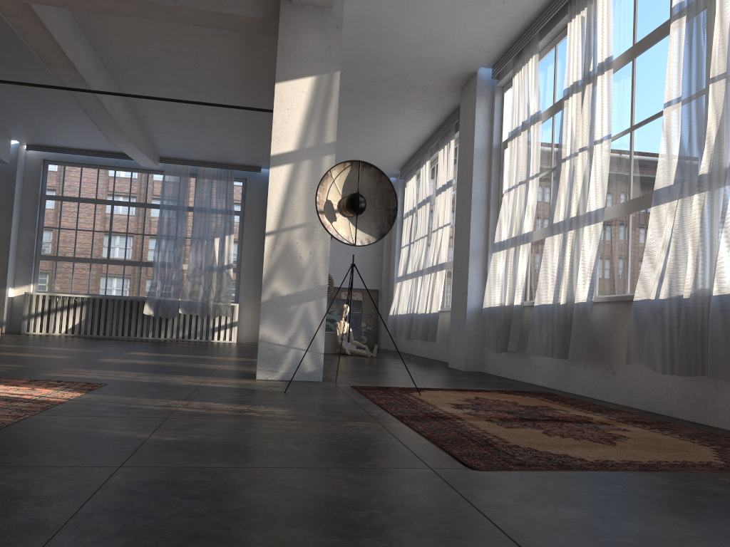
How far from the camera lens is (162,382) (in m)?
4.91

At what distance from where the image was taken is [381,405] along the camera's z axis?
415 cm

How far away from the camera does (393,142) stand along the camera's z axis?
1179 centimetres

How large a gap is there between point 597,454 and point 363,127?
9.04 m

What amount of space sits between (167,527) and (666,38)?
16.4 ft

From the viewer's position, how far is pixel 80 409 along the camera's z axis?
132 inches

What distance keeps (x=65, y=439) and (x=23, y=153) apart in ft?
43.2

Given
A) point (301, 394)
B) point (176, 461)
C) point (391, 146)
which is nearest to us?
point (176, 461)

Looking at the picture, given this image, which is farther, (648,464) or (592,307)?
(592,307)

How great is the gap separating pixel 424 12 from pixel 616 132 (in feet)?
8.76

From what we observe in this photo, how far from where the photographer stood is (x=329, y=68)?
5869 millimetres

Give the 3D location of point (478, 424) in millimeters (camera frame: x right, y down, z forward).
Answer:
(488, 768, 3541)

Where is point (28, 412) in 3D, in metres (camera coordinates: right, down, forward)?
(-1.83, 0.63, 3.19)

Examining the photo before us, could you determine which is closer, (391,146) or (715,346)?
(715,346)

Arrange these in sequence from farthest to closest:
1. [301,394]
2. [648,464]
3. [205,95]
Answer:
[205,95] > [301,394] > [648,464]

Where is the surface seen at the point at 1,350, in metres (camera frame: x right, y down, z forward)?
(-4.77, 0.77, 7.70)

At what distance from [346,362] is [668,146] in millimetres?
5296

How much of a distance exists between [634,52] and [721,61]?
4.44 ft

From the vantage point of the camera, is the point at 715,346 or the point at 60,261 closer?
the point at 715,346

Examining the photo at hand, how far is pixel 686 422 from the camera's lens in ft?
13.6

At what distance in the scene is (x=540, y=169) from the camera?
23.2 feet

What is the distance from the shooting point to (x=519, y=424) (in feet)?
11.8

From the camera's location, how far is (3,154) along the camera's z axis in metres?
12.7
